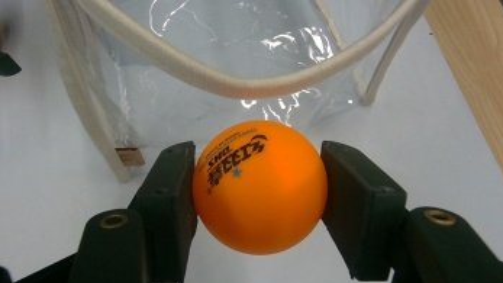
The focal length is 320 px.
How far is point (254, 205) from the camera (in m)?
0.087
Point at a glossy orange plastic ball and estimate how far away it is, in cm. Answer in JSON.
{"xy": [260, 187], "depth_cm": 8.6}
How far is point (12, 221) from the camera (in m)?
0.289
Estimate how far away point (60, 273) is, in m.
0.069
